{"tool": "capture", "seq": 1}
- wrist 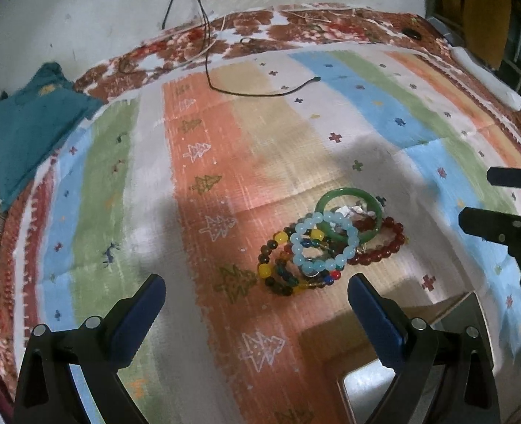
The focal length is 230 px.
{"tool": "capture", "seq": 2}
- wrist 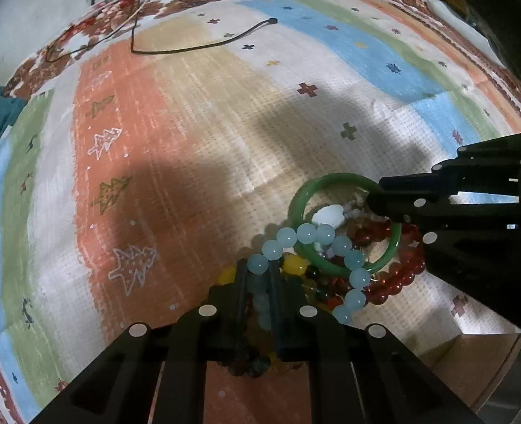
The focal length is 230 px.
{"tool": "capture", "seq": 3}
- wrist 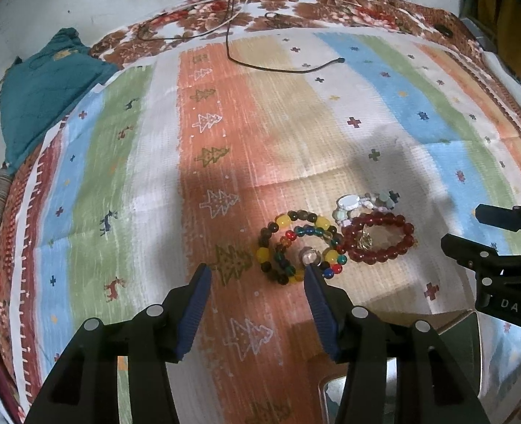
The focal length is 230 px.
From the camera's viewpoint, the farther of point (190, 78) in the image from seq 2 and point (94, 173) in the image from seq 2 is point (190, 78) in the image from seq 2.
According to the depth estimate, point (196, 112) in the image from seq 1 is 35.2 centimetres from the camera.
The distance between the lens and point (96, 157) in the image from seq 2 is 16.2 centimetres.
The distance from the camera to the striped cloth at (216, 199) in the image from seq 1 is 25.8 centimetres.
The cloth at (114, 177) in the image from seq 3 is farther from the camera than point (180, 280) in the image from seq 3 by 6.0 centimetres.
